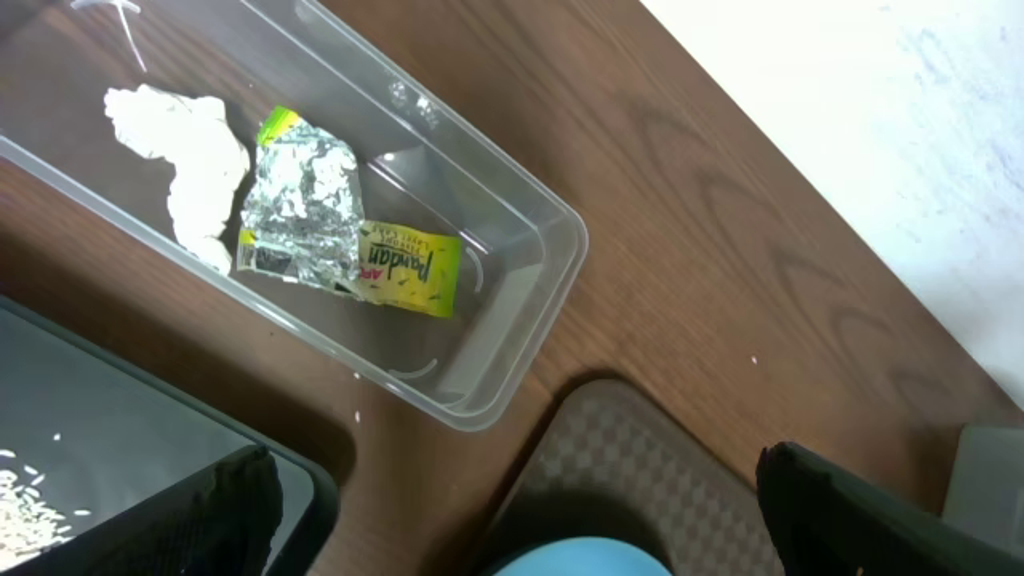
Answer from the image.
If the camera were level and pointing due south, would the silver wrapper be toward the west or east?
East
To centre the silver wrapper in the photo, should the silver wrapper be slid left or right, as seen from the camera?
Right
